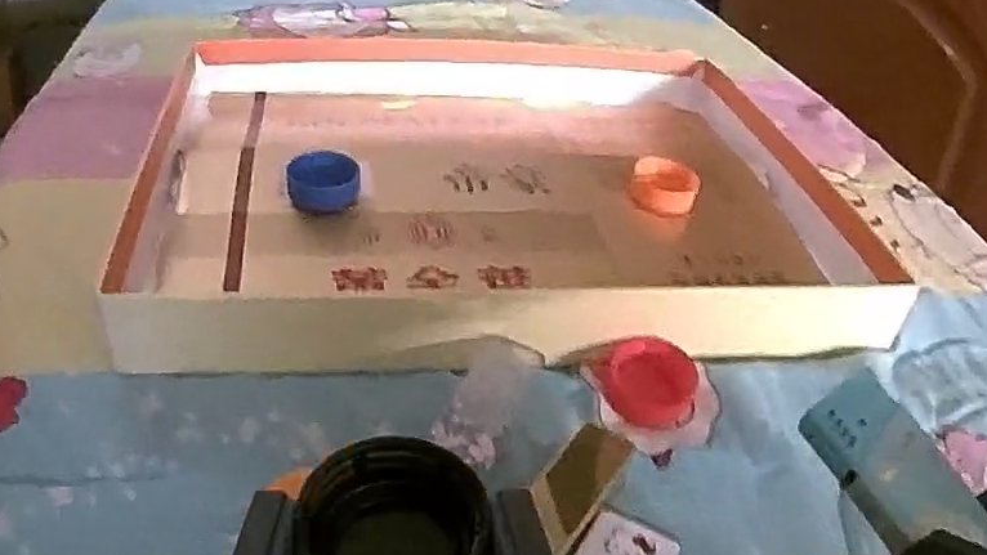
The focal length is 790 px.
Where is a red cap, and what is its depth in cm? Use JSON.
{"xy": [644, 376], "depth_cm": 24.9}
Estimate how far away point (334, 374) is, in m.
0.26
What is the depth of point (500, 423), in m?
0.22
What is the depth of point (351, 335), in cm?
24.7
